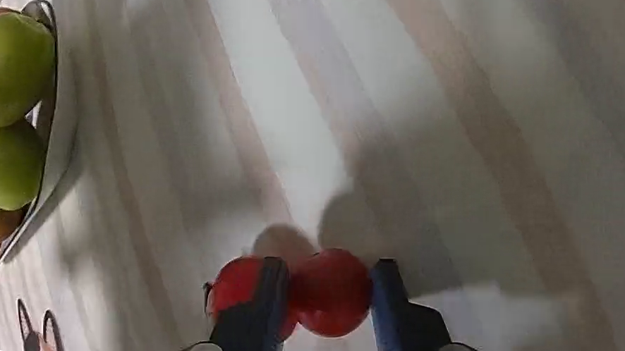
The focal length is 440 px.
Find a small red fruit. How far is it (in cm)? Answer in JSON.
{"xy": [329, 292], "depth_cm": 11.7}
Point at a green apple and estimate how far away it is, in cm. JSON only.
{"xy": [11, 54], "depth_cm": 16.3}
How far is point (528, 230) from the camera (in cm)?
11.1
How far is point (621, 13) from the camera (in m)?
0.100
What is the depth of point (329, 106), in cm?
14.5
